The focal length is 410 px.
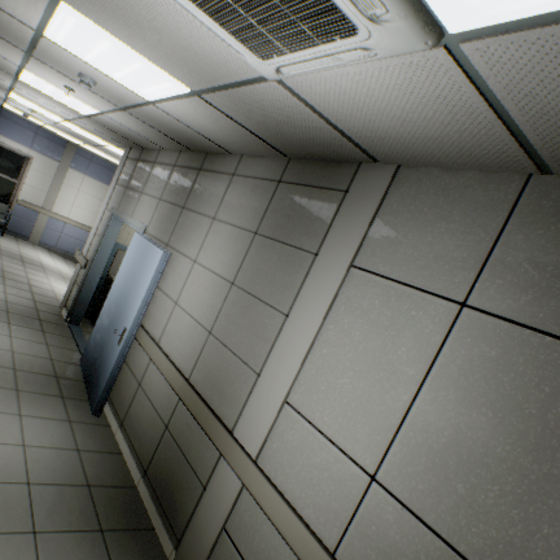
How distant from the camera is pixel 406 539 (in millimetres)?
2001

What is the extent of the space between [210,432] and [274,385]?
73 centimetres

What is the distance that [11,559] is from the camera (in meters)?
2.39

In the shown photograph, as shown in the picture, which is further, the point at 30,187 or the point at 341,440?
the point at 30,187

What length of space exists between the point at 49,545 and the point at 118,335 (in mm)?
2204

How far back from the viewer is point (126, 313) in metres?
4.67

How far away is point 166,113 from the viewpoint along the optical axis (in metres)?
3.90

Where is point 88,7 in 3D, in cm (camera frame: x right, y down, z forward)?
(-110, -156, 230)

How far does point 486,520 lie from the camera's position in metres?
1.82

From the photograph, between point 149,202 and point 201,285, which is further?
point 149,202

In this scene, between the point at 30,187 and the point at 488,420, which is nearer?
the point at 488,420

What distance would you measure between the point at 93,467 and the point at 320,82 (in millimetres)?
3667

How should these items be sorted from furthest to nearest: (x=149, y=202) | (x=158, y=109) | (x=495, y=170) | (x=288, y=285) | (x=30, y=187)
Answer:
(x=30, y=187), (x=149, y=202), (x=158, y=109), (x=288, y=285), (x=495, y=170)

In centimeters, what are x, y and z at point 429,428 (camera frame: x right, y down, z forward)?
(71, 72, 210)

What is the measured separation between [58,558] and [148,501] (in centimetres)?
97

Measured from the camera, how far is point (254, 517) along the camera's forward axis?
2.65m

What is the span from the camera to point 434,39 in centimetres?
146

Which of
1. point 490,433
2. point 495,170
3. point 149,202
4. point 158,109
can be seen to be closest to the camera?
point 490,433

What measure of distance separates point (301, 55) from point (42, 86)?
4.95 meters

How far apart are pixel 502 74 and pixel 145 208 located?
199 inches

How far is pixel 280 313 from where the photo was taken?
3100 millimetres

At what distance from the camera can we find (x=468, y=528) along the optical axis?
6.08 feet

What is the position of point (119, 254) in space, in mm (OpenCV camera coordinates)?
(-3116, -484, 7696)
